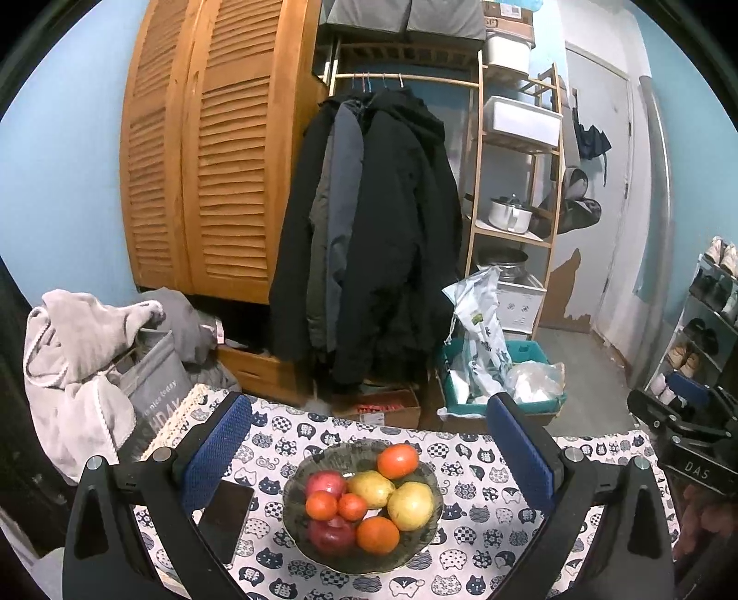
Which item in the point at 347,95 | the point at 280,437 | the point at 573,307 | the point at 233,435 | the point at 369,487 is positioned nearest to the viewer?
the point at 233,435

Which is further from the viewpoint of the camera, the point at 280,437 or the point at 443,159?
the point at 443,159

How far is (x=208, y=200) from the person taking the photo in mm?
696

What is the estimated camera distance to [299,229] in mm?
645

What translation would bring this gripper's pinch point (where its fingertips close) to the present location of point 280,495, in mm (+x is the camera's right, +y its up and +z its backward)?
(-148, -281, -264)

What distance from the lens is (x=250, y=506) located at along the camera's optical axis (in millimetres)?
360

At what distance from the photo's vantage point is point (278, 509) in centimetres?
36.8

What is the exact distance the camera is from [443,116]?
88.5 cm

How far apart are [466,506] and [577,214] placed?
3.027 ft

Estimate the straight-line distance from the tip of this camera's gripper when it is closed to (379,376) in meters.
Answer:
0.906

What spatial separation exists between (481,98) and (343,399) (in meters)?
1.103

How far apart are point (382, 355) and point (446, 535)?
0.537m

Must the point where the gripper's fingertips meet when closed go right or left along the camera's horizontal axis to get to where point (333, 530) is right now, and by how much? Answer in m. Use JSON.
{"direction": "left", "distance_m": 0.045}

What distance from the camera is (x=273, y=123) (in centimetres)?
57.3

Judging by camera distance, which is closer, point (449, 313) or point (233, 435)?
point (233, 435)

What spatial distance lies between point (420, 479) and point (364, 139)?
0.713 meters

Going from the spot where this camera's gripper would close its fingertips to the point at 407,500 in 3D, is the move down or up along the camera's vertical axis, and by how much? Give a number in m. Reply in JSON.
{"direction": "down", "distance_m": 0.230}

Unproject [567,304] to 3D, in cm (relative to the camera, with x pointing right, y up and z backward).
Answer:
(138.2, 4.6, -159.9)

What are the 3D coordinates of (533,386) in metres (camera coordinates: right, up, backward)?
(0.454, -0.203, -0.659)

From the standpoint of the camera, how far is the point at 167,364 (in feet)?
1.702

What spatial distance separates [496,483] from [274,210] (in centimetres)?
79.7

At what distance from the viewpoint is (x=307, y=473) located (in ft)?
1.387

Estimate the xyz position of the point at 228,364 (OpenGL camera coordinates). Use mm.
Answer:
(-519, -200, -962)

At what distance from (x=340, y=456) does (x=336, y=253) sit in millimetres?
426

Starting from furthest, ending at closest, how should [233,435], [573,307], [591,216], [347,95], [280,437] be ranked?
[573,307] → [591,216] → [347,95] → [280,437] → [233,435]

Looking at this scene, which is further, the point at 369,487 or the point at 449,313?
the point at 449,313

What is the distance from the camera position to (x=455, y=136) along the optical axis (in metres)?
0.918
